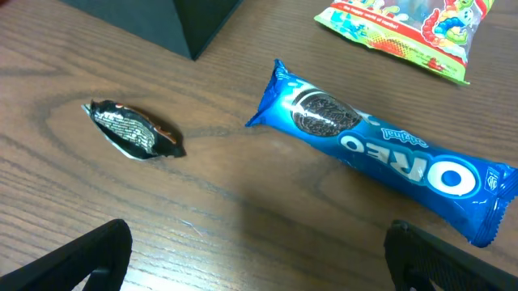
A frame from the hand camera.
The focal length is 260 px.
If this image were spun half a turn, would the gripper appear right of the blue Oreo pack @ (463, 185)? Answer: Yes
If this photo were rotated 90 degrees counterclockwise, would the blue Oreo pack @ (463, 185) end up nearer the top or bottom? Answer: Top
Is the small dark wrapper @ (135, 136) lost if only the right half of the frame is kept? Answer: Yes
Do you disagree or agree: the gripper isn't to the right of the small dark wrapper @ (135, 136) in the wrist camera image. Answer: Disagree
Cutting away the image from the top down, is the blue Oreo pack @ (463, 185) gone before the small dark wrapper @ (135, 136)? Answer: No
